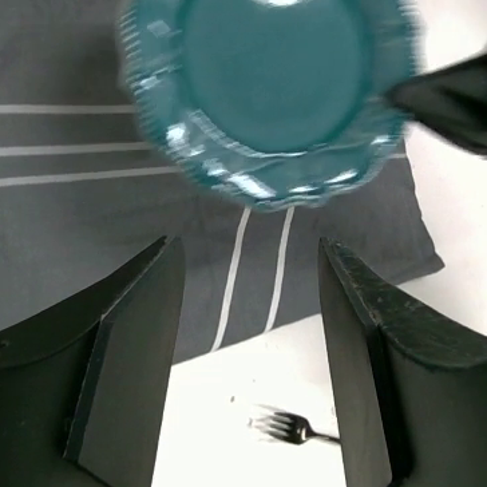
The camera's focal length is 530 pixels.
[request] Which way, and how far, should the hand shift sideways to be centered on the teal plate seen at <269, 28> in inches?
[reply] right 0.3 inches
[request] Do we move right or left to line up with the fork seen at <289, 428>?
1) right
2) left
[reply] 1) right
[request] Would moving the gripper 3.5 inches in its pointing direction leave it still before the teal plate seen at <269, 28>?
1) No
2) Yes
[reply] 2) Yes
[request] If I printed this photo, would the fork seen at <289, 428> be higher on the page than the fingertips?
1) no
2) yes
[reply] 1) no
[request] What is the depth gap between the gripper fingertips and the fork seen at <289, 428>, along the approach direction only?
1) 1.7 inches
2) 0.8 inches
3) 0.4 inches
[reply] 1) 1.7 inches
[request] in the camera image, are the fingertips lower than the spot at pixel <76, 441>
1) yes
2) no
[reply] 2) no
